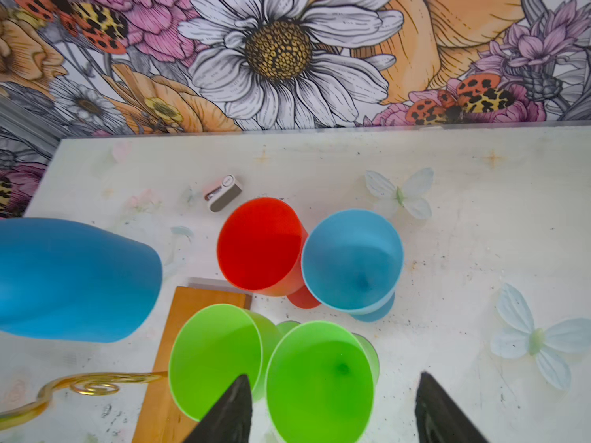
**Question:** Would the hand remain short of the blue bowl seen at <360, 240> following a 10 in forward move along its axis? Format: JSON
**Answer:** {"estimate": false}

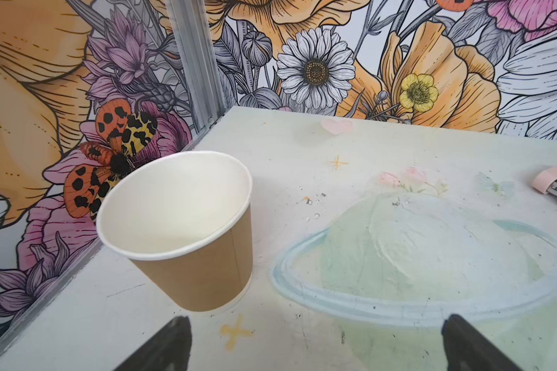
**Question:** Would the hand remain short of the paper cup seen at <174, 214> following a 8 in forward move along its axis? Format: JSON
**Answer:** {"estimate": false}

